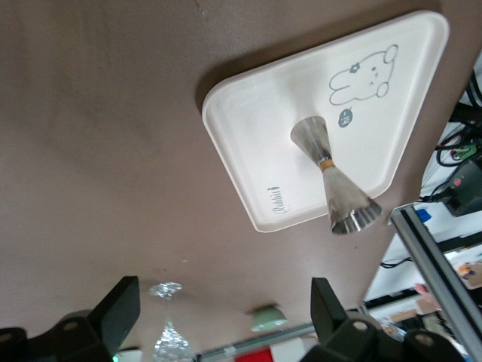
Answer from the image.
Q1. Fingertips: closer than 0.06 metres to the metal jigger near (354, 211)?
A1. no

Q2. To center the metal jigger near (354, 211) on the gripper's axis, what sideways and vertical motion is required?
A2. right 0.105 metres, up 0.031 metres

